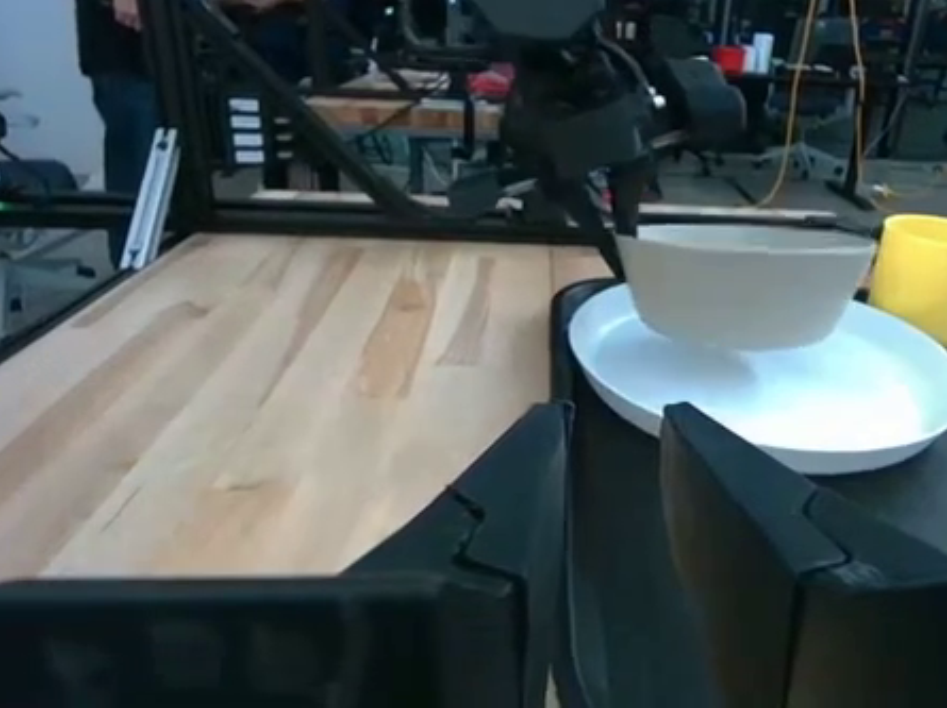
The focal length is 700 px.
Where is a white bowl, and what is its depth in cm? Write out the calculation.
Position in the image: (748, 290)
Edge pixels: (630, 288), (856, 288)
Apparent size = 856 - 630 = 226 px
True size ~ 12.6 cm
Depth = focal length * true size / apparent size = 700 * 12.6 / 226 = 39.0 cm
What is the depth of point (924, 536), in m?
0.335
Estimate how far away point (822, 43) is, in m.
3.772
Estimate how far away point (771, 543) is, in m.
0.063
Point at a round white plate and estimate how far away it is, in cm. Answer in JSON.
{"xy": [818, 402], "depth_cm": 43.7}
